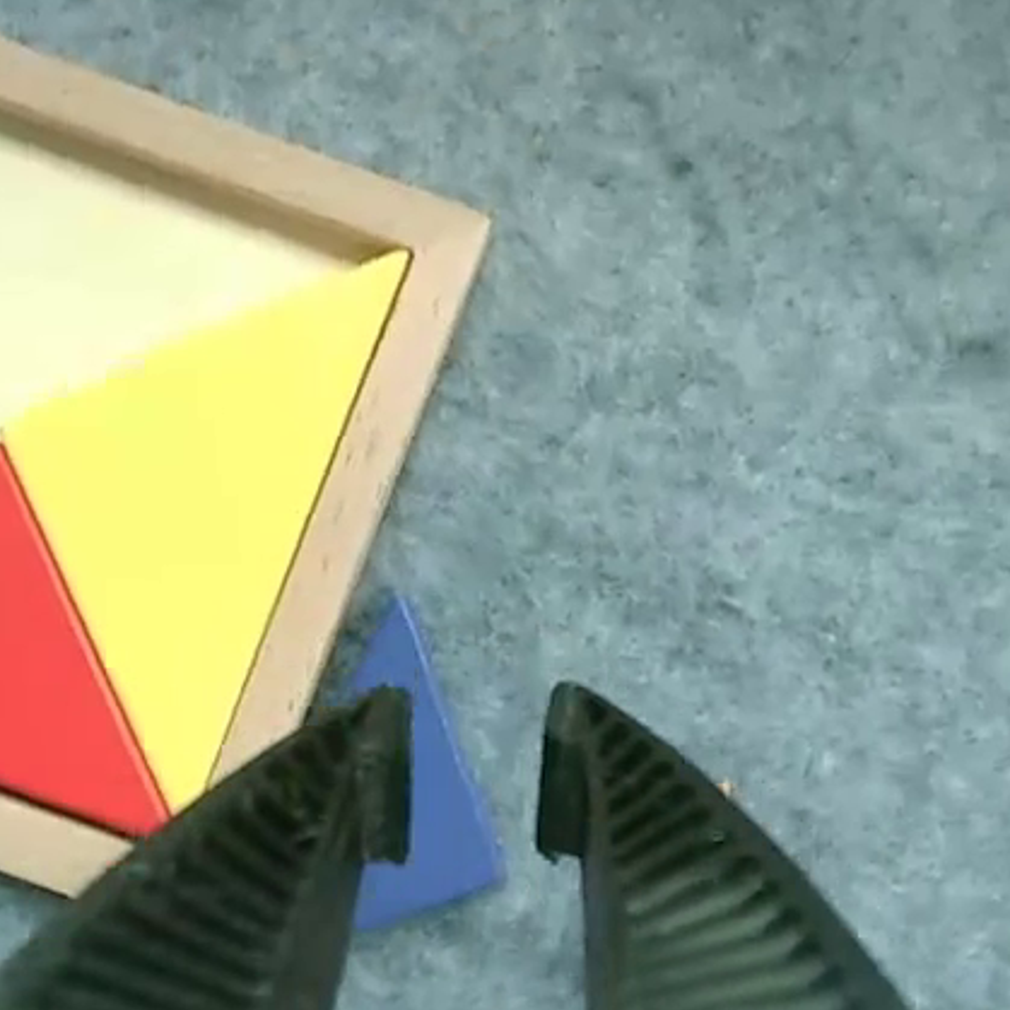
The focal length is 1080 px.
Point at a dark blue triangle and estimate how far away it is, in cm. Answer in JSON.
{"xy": [435, 767], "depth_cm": 16.6}
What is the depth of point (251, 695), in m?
0.17
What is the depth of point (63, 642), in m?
0.17
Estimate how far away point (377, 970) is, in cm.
17.1
